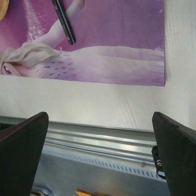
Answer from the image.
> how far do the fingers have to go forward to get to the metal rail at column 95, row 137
Approximately 4.0 in
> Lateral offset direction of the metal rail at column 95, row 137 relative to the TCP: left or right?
Left
